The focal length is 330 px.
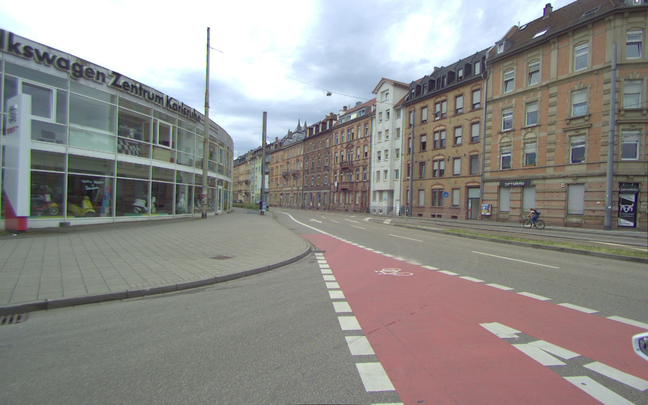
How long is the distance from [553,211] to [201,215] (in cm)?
2761

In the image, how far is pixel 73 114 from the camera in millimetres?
17478

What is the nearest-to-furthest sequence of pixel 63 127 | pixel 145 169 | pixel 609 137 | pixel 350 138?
1. pixel 63 127
2. pixel 145 169
3. pixel 609 137
4. pixel 350 138

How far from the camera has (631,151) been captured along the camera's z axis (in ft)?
79.2

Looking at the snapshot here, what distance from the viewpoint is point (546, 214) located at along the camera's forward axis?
1103 inches

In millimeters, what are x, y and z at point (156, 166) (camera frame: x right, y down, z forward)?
(-10397, -2228, 20326)

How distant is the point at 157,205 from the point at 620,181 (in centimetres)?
3385

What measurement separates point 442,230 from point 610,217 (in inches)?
638

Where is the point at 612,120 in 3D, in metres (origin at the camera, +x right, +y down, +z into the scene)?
(20.88, -5.92, 24.26)

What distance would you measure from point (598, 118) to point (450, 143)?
45.7 ft

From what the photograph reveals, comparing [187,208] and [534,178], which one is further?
[534,178]

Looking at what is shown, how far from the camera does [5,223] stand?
12.0 metres

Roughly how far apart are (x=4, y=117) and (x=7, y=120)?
391 mm

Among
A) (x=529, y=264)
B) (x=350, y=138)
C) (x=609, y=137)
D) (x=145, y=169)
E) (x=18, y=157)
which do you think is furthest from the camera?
(x=350, y=138)

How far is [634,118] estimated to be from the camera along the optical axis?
2377 centimetres

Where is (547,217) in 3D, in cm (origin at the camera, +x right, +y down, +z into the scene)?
(1857, 101, 2798)

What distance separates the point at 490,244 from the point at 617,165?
1969 centimetres

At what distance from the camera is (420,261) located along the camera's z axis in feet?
29.2

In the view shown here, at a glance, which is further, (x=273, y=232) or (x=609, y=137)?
(x=609, y=137)

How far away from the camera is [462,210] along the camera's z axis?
1404 inches

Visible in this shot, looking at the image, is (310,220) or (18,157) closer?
(18,157)

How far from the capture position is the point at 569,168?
2650cm

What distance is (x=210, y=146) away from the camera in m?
31.2
